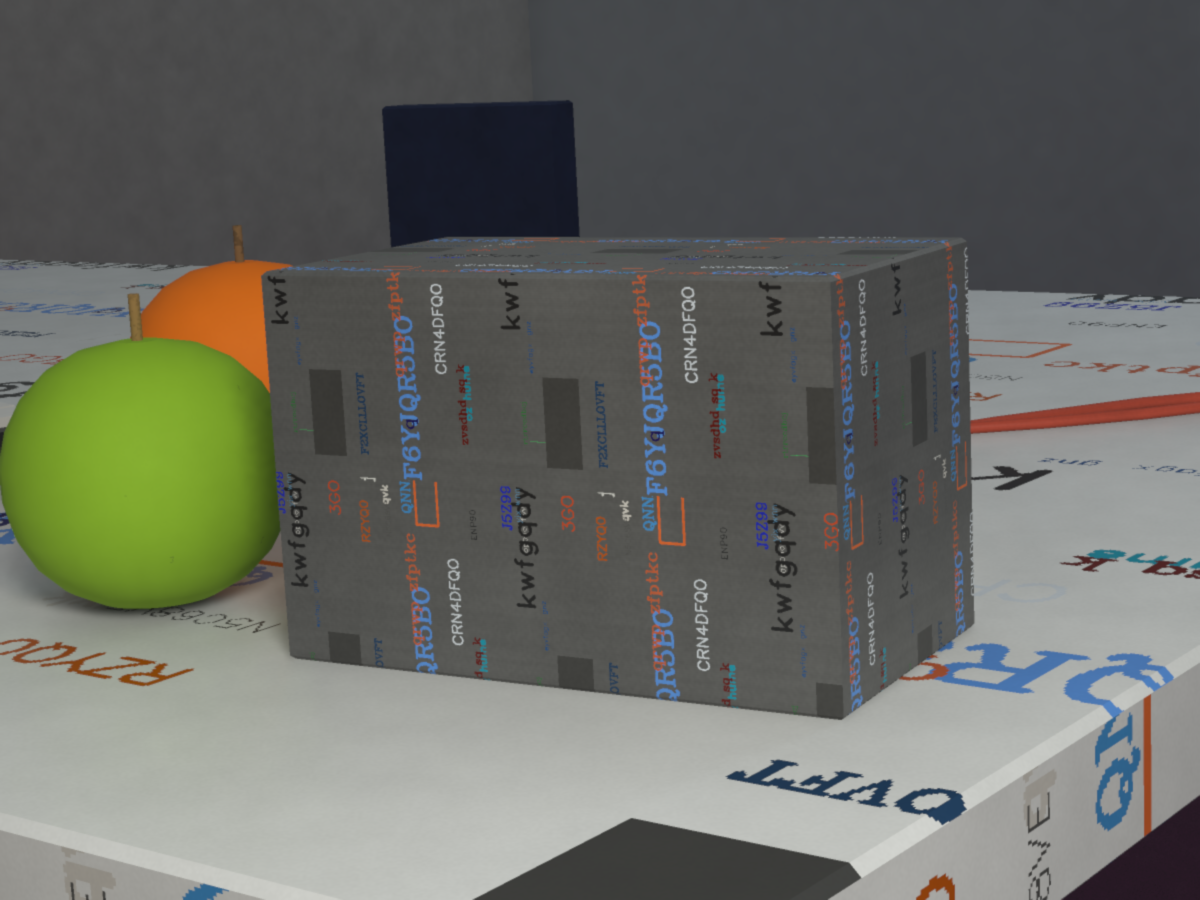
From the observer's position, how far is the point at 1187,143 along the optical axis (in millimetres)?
4384

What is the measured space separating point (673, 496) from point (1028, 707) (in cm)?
7.2

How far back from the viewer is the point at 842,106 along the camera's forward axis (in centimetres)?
484.2

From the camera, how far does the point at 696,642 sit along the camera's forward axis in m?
0.407

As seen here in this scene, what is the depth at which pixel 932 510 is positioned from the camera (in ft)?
1.407

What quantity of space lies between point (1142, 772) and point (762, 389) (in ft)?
0.326

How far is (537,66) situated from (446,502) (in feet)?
16.365

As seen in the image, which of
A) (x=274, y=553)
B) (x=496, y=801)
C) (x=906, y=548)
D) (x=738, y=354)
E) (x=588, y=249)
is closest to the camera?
(x=496, y=801)

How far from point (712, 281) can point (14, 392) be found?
0.501 m

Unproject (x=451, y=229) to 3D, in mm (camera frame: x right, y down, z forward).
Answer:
(-221, -328, 3387)

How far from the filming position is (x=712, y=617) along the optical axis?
40.5 cm

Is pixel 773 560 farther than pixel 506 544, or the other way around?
pixel 506 544

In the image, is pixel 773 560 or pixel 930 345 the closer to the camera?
pixel 773 560

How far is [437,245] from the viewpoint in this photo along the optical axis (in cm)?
47.6

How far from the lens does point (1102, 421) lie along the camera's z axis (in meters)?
0.664

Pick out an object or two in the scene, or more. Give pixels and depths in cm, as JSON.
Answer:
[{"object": "box", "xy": [628, 462], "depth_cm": 40.7}]

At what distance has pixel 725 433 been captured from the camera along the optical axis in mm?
397

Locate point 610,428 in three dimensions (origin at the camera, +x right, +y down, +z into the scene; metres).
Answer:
(0.002, -0.004, 0.408)
